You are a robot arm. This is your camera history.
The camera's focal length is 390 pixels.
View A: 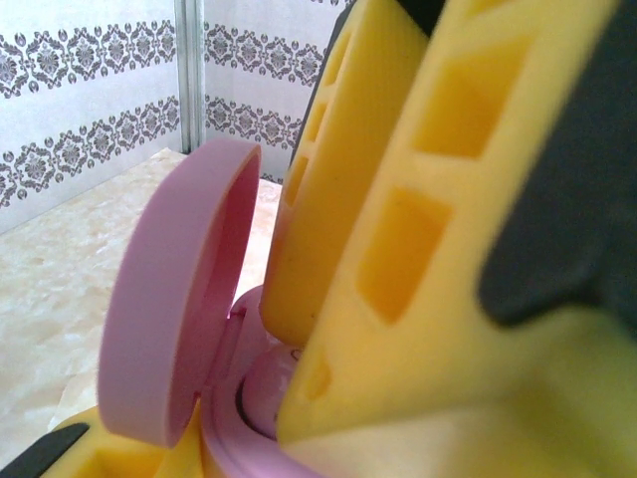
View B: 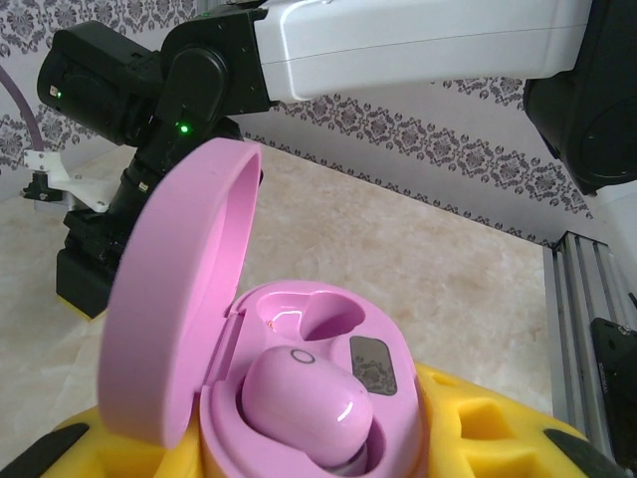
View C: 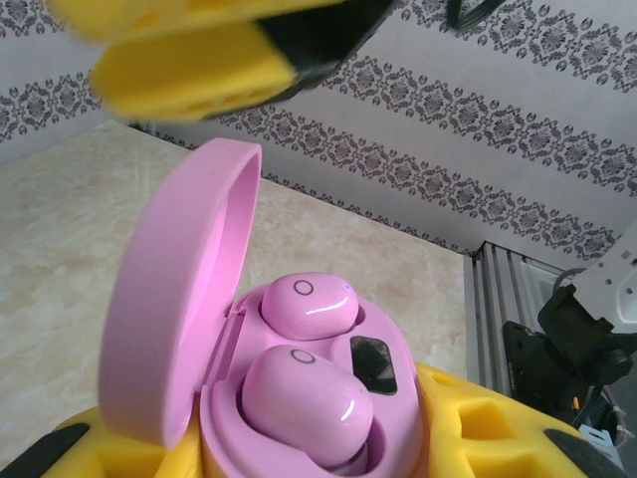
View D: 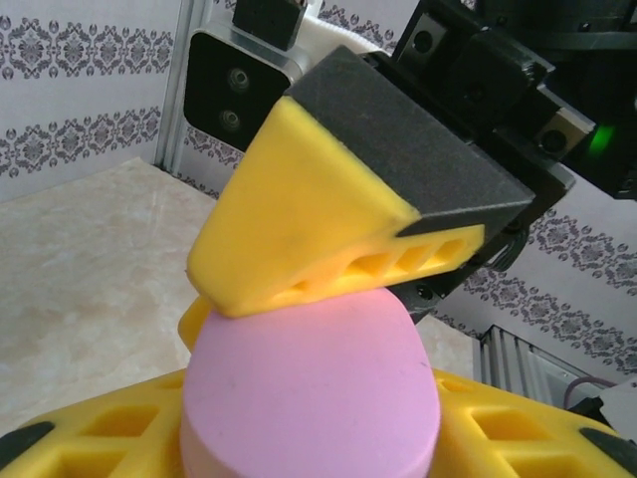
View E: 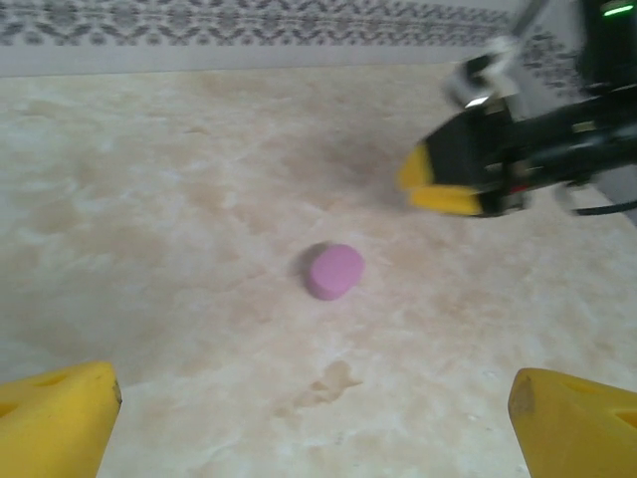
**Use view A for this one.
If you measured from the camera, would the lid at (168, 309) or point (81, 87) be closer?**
In the comparison between the lid at (168, 309) and point (81, 87), the closer to the camera is the lid at (168, 309).

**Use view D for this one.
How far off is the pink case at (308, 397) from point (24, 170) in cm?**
The distance from point (24, 170) to the pink case at (308, 397) is 63.8 cm.

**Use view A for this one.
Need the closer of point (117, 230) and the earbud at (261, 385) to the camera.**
Of point (117, 230) and the earbud at (261, 385), the camera is closer to the earbud at (261, 385).

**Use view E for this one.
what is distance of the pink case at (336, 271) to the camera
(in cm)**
The distance between the lens and the pink case at (336, 271) is 35.9 cm.

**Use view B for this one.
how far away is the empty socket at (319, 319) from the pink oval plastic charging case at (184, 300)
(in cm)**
Straight-line distance, the pink oval plastic charging case at (184, 300) to the empty socket at (319, 319): 5.3 cm.

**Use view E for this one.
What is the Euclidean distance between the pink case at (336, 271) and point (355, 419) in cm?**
The vector from the pink case at (336, 271) to point (355, 419) has a length of 12.4 cm.

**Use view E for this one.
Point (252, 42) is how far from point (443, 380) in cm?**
The real-world distance between point (443, 380) and point (252, 42) is approximately 47.2 cm.

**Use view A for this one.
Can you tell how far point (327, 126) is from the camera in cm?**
Relative to the camera, point (327, 126) sits at a depth of 6.6 cm.

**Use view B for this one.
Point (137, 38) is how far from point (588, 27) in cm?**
distance from point (588, 27) to point (137, 38) is roughly 62.4 cm

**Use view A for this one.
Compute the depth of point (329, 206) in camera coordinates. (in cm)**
Point (329, 206) has a depth from the camera of 6.8 cm.

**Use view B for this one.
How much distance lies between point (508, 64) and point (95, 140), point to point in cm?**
The actual distance between point (508, 64) and point (95, 140) is close to 60.0 cm.

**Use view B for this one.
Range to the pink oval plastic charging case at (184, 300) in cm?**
The pink oval plastic charging case at (184, 300) is at a depth of 5.0 cm.

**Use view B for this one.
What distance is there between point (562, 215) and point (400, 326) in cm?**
As the crow flies, point (562, 215) to point (400, 326) is 41.3 cm.

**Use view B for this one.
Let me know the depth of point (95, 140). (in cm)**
The camera depth at point (95, 140) is 61.0 cm.

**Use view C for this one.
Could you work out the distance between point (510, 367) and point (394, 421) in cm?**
The estimated distance from point (394, 421) to point (510, 367) is 50.7 cm.

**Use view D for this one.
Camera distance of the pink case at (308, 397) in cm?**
The pink case at (308, 397) has a depth from the camera of 6.2 cm.

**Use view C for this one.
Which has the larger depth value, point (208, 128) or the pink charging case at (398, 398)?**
Of point (208, 128) and the pink charging case at (398, 398), the camera is farther from point (208, 128).

